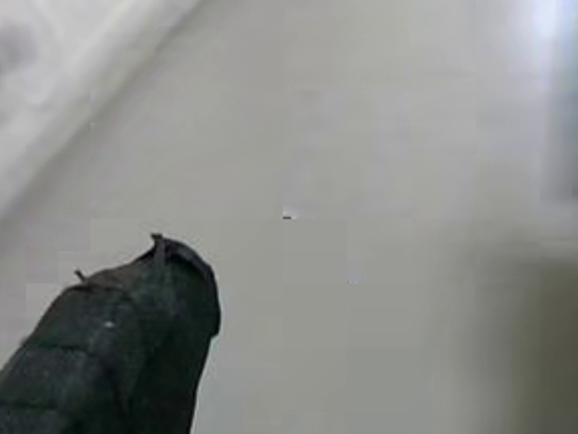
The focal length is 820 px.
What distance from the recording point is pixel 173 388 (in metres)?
0.09

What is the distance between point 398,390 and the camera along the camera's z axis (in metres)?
0.88

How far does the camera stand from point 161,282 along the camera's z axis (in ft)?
0.31

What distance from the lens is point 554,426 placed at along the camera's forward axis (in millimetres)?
807

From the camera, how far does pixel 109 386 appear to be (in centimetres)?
7.7

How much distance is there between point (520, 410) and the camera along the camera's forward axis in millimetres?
826

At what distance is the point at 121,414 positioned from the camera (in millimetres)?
79

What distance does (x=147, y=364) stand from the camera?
85 mm
